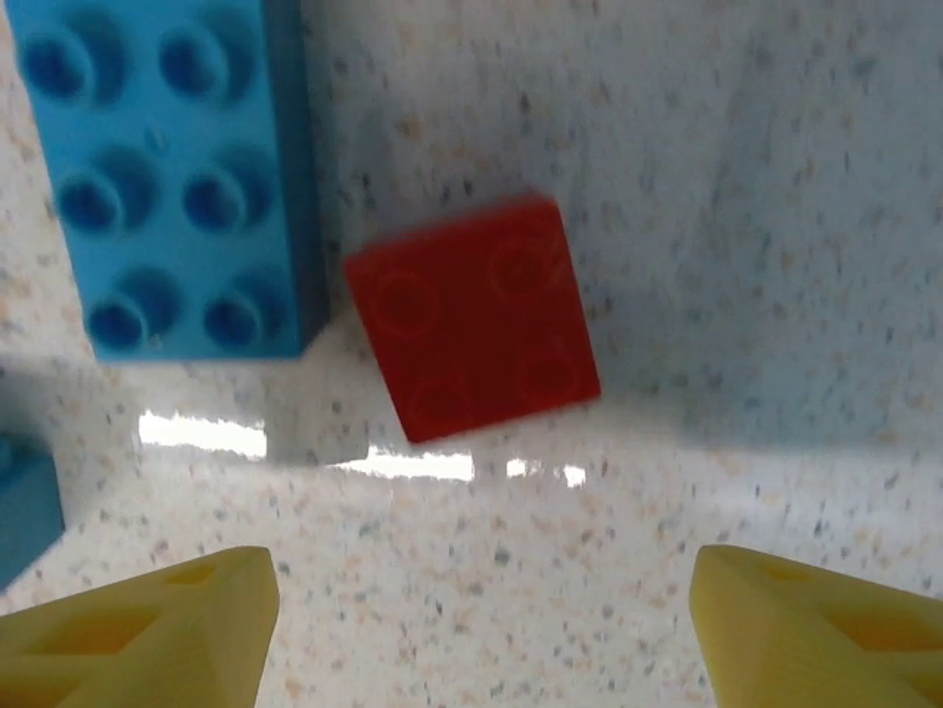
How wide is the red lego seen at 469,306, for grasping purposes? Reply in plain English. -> My estimate is 0.030 m.
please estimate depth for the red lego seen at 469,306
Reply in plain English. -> 0.082 m.
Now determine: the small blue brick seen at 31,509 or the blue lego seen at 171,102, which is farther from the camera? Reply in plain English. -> The small blue brick sits farther back.
